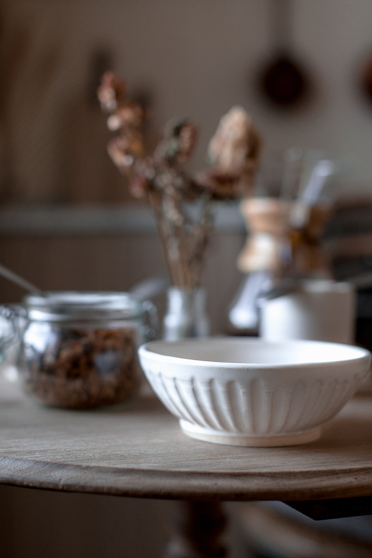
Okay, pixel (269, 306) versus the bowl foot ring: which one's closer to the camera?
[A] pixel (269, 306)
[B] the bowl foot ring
B
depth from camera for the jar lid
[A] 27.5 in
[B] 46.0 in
A
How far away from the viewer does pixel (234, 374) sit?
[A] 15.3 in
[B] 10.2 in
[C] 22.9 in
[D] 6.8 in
C
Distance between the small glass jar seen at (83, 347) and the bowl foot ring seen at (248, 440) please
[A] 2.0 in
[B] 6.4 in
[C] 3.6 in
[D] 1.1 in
B
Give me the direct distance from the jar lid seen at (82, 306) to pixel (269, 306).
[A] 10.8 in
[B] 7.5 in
B
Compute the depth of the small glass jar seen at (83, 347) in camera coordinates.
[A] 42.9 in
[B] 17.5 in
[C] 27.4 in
C
